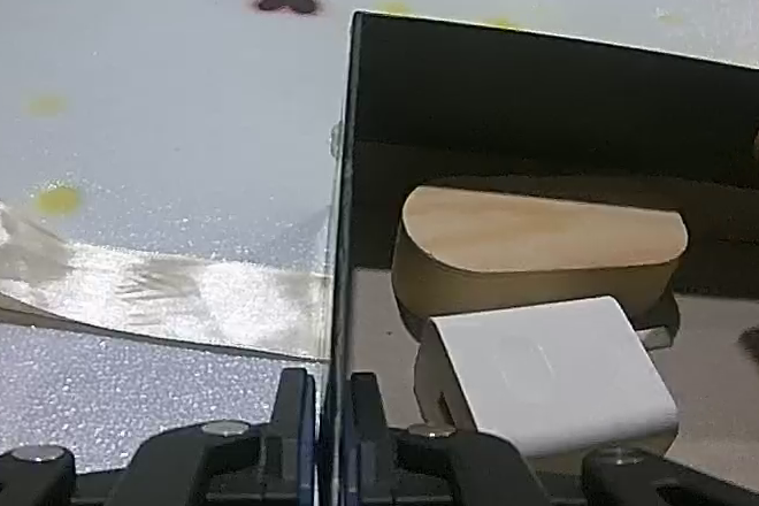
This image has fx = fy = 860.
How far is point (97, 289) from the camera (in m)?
0.233
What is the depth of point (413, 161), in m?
0.255
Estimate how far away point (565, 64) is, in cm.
23.9
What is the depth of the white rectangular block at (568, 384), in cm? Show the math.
Actual size ≈ 5.8 cm
Endpoints: (420, 402), (660, 374)
Size in pixels = √((660 − 420)² + (402 − 374)²) = 242 px
Depth = focal length × actual size ÷ size in pixels = 860 × 5.8 ÷ 242 = 20.6 cm
